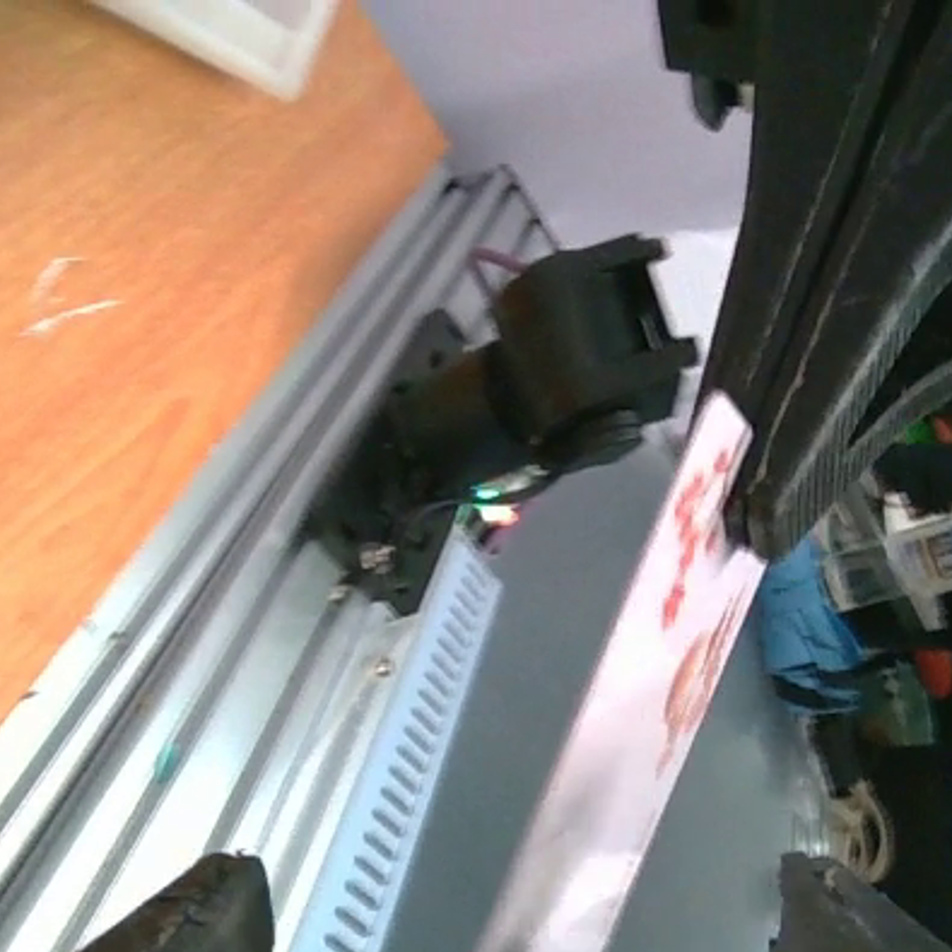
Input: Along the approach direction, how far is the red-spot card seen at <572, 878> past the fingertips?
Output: About 0.011 metres.
